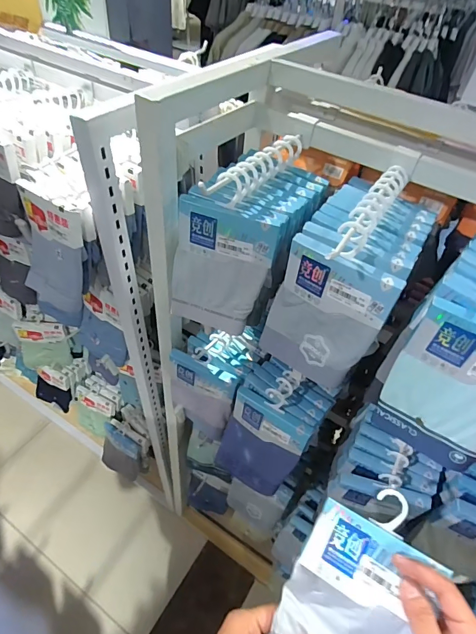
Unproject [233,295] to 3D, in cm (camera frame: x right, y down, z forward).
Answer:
(-0.5, -2.8, 49.6)

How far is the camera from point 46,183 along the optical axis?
55.6 cm

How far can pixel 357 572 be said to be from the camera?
0.37 meters

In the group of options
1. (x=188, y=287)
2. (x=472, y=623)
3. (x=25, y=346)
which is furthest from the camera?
(x=25, y=346)

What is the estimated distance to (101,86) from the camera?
0.69 m

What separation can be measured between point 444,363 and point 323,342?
128 millimetres

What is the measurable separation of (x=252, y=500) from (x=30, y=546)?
3.518 ft

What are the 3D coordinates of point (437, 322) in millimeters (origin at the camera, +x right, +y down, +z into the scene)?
(185, 5, 354)

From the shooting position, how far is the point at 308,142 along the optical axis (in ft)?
1.78

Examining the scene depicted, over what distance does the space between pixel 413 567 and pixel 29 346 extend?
1061 millimetres

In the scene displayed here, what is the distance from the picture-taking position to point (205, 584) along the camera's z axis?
54.65 inches

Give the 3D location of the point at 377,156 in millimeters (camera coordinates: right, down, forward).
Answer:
(182, -210, 498)

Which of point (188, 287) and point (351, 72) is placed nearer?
point (188, 287)

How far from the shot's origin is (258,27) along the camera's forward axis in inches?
67.46

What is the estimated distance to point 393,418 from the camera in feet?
1.40

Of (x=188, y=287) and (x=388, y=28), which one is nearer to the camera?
(x=188, y=287)

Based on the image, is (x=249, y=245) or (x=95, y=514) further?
(x=95, y=514)

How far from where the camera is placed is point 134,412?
1154 millimetres

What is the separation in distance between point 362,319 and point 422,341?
0.06m

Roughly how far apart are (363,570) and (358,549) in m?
0.02

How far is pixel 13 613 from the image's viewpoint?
1.30 meters

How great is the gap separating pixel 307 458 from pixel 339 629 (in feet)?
1.64

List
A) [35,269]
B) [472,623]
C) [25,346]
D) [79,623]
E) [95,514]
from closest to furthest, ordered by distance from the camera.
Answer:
[472,623] < [35,269] < [25,346] < [79,623] < [95,514]
